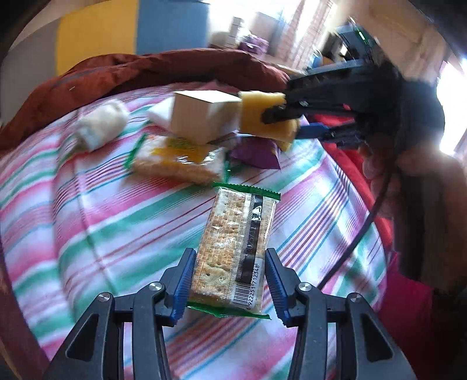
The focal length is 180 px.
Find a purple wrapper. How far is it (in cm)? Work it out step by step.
Pixel: (257, 155)
Edges: (233, 148), (277, 156)
Span in pixels = sqrt((277 - 233)^2 + (156 - 148)^2) = 45 px
True span ≈ 5.2 cm
Distance from the camera = focal length * true span / span in pixels = 180 * 5.2 / 45 = 20.8 cm
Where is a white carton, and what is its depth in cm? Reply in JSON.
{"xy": [201, 117], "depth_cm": 16.5}
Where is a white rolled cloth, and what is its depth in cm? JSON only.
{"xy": [99, 126], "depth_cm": 15.1}
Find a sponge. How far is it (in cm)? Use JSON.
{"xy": [263, 102], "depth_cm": 16.4}
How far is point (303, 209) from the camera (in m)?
0.193
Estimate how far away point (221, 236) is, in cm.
11.5
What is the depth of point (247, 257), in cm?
10.7
